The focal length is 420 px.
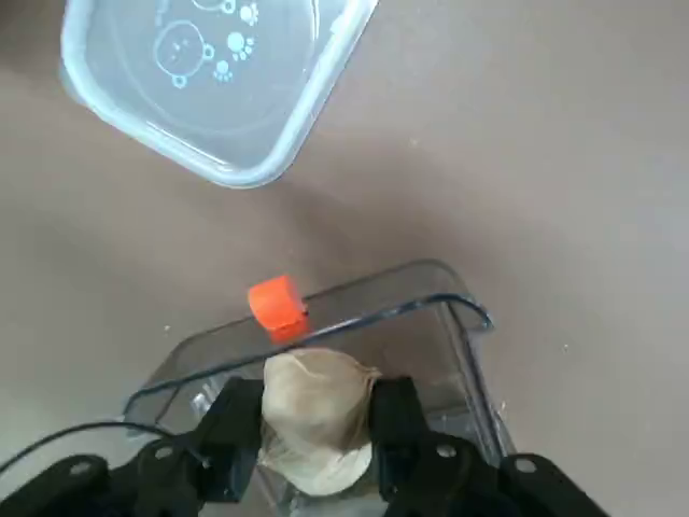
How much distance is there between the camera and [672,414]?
0.24 meters

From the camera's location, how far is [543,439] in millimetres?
255

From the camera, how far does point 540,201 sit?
202mm

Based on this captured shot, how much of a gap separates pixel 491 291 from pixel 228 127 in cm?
15.6

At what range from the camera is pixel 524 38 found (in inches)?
6.97

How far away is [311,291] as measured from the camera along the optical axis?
227 mm

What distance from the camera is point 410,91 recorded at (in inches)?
7.38

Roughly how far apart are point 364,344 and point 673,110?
18.4 cm

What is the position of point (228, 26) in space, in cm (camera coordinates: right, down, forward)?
(-5.2, -10.4, 18.1)

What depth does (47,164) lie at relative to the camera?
0.21 m

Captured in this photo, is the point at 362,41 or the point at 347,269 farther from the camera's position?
the point at 347,269

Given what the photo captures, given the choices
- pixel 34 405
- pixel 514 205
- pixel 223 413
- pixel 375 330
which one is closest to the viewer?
pixel 223 413

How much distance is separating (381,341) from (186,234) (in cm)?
12.1

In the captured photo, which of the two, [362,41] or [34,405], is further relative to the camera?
[34,405]

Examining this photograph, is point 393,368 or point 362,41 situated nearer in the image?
point 362,41

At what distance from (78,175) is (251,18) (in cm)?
11.7

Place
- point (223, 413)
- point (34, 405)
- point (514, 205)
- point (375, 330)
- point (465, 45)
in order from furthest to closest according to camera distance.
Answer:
point (34, 405)
point (375, 330)
point (514, 205)
point (465, 45)
point (223, 413)

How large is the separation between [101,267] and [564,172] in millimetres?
245

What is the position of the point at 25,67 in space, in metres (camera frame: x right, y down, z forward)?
(-0.150, -0.091, 0.193)

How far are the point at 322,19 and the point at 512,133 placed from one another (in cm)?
9.9

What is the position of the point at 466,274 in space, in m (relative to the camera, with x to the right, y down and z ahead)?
(0.062, 0.006, 0.218)

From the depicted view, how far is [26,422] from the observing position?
0.27 m

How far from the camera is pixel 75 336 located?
0.808 ft
